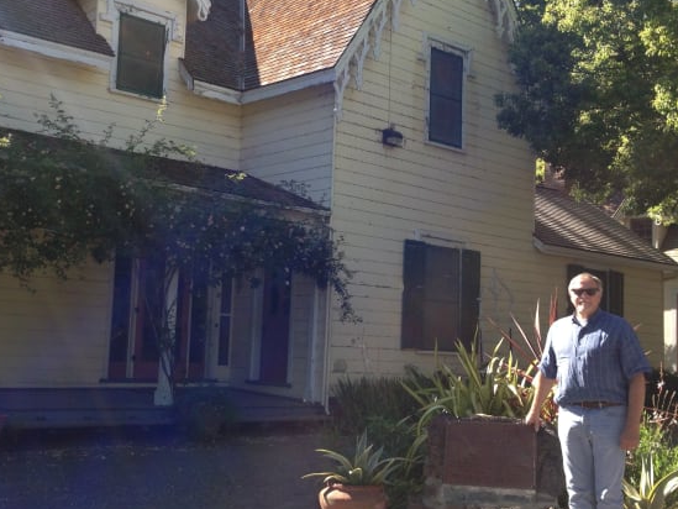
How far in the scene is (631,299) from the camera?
758 inches

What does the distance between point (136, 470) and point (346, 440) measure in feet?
6.79

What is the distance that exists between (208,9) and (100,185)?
5.49m

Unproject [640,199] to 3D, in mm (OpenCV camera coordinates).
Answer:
(4592, -840, 14124)

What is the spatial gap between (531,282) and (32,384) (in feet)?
28.8

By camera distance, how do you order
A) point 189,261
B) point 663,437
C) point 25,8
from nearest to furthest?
point 663,437, point 189,261, point 25,8

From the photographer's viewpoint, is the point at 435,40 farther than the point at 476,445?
Yes

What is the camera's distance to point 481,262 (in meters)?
15.5

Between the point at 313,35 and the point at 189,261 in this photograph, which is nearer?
the point at 189,261

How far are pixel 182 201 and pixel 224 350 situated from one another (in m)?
4.25

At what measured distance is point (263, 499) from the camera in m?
7.86

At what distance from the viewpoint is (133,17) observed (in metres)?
13.7

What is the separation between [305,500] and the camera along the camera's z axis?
310 inches

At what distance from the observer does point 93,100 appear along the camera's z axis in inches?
515

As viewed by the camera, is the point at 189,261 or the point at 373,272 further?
the point at 373,272

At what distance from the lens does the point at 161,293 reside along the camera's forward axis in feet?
36.8

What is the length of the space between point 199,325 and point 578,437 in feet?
29.9

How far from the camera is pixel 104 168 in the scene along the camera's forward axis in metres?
10.1

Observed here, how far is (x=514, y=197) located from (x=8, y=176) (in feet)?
31.2

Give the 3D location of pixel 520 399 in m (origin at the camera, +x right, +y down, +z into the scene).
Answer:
(1.30, 1.04, 6.64)

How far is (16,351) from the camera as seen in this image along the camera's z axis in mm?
12132

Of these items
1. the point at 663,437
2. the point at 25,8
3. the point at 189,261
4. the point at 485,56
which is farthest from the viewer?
the point at 485,56

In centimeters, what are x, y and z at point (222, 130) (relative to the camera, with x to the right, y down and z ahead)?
(-187, -200, 1466)
